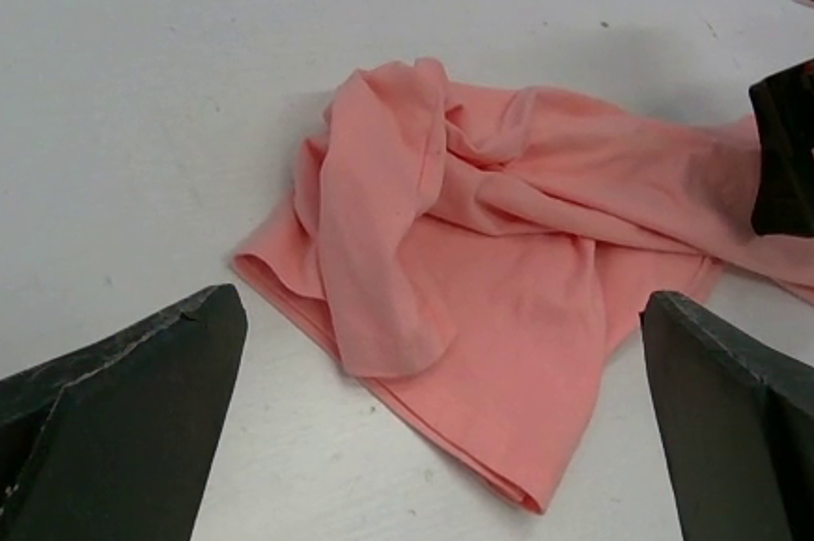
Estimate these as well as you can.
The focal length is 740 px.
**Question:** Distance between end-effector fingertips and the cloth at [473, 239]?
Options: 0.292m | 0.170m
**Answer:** 0.292m

